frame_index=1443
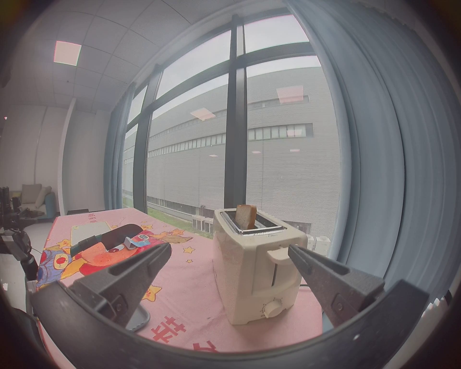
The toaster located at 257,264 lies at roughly 0.143 m from the camera.
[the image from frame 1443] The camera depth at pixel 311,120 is 0.609 m.
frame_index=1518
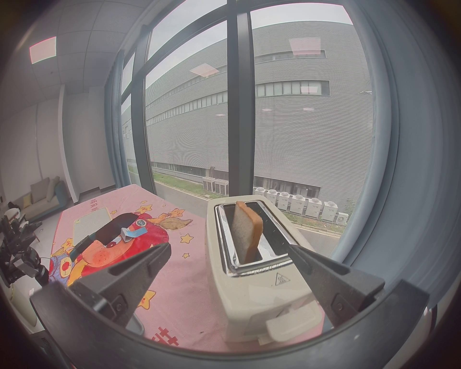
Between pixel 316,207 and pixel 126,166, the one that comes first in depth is pixel 316,207.
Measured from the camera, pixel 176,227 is 0.416 m away.
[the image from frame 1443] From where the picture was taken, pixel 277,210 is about 0.727 m away.
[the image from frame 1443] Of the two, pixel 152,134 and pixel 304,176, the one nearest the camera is pixel 304,176.
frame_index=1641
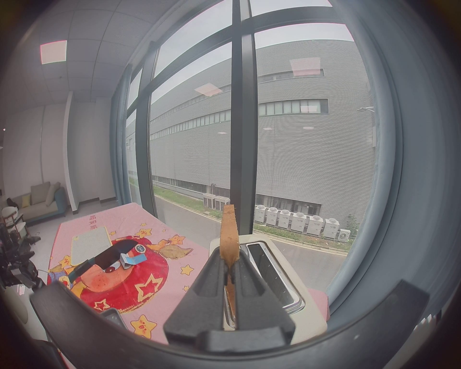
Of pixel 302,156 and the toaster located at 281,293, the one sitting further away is pixel 302,156.
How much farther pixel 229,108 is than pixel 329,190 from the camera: 0.253 m.
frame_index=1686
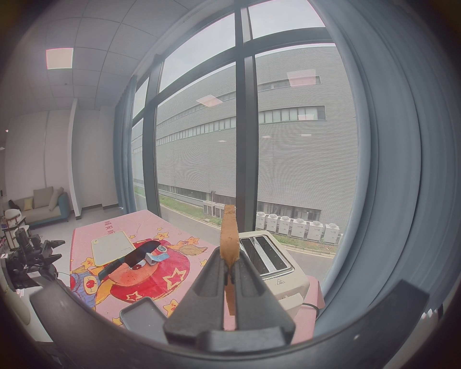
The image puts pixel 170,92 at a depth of 1.196 m.
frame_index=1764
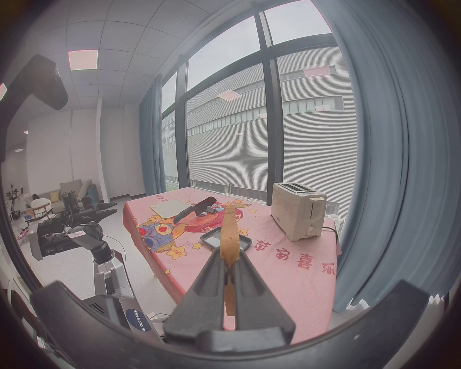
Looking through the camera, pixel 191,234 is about 0.458 m away.
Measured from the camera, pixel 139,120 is 3.009 m away.
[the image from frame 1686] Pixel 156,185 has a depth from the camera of 1.679 m.
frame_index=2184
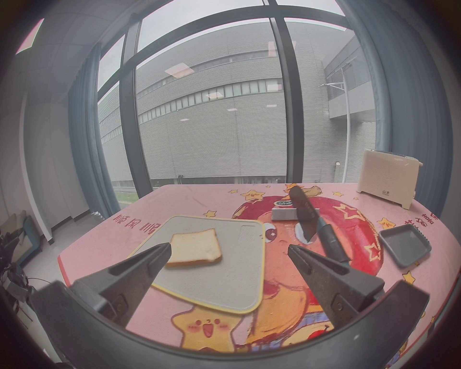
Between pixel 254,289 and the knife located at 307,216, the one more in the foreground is pixel 254,289.
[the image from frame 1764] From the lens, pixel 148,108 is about 2.244 m away.
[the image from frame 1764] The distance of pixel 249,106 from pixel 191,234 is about 1.196 m.
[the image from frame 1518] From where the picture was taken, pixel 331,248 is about 0.542 m away.
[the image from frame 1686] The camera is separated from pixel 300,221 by 0.678 m.
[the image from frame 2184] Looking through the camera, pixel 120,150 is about 1.218 m away.
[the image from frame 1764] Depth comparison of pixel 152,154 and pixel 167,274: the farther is pixel 152,154.
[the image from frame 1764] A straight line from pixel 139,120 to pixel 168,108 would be 1.944 m long.
